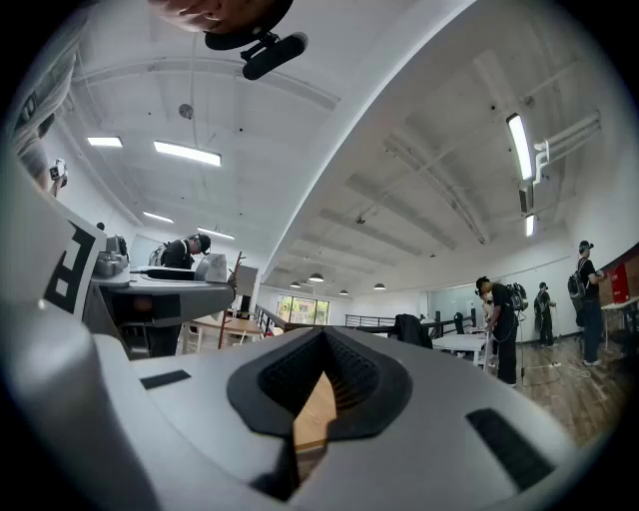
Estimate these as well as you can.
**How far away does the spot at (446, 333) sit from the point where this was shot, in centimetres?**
about 242.7 cm

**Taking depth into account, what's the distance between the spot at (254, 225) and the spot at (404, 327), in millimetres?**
about 5264 mm

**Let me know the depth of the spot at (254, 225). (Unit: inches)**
about 200.3 in

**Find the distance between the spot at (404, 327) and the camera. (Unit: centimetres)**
about 159.1 cm

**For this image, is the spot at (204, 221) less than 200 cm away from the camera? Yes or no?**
no

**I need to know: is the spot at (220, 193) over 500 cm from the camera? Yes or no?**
no

